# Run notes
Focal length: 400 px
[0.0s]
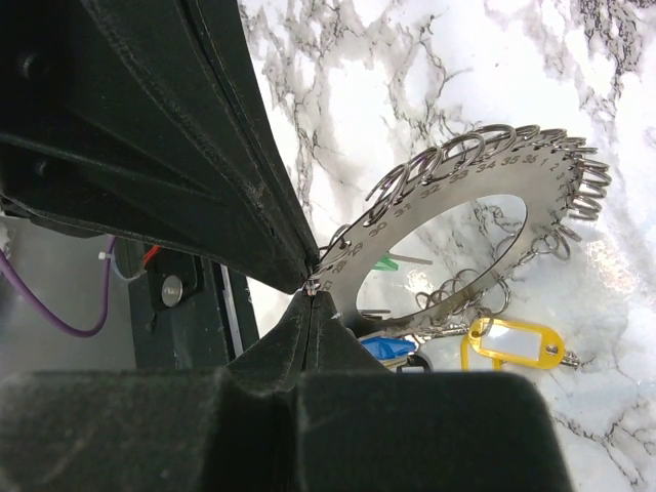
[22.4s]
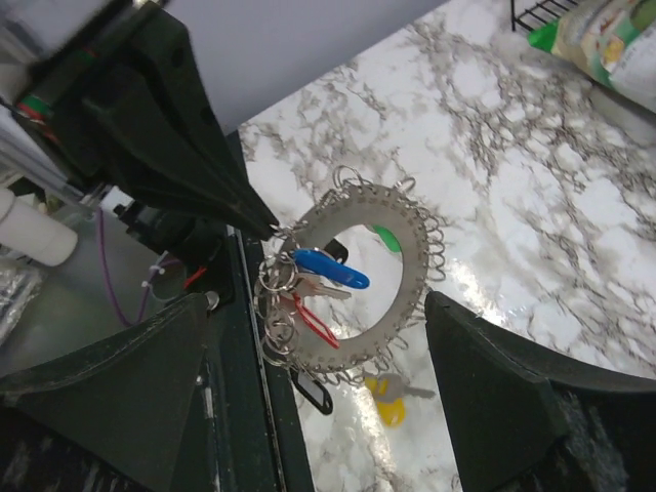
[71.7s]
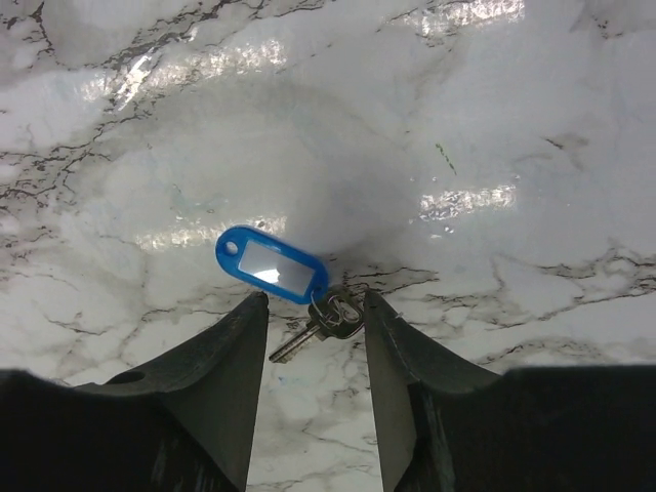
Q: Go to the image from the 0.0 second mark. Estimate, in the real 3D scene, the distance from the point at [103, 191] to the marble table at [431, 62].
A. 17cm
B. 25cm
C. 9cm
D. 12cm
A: B. 25cm
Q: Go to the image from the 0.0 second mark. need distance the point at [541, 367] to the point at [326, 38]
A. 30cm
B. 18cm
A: A. 30cm
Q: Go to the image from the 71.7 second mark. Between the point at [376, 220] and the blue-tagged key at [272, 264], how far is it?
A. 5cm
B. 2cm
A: A. 5cm
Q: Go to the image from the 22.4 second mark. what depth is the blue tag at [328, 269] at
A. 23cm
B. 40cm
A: A. 23cm
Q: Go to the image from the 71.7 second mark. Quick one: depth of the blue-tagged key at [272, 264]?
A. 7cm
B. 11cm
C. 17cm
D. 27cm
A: C. 17cm
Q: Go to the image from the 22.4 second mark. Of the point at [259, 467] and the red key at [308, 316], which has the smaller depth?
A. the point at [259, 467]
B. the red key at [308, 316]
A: B. the red key at [308, 316]
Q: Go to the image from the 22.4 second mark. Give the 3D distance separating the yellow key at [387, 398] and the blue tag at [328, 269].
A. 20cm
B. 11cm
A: A. 20cm
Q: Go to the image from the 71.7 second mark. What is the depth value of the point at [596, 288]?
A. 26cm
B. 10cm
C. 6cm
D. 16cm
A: D. 16cm
